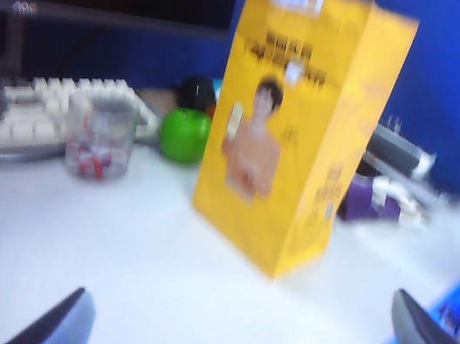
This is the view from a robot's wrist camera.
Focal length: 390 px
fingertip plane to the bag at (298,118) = 27 cm
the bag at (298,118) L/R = right
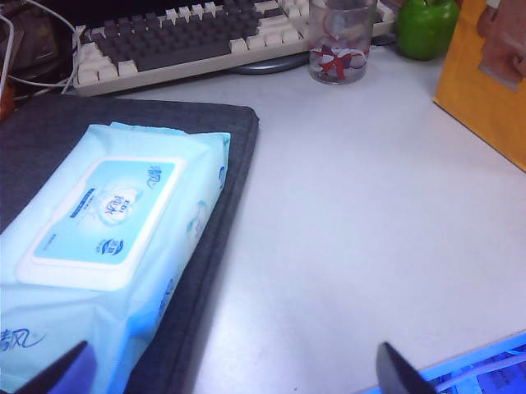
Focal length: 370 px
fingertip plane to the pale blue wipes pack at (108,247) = 11 cm
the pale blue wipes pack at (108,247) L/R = left
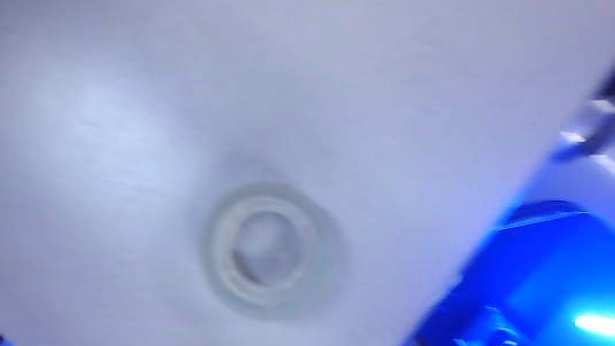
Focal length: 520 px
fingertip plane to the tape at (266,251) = 9 cm
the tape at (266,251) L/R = right
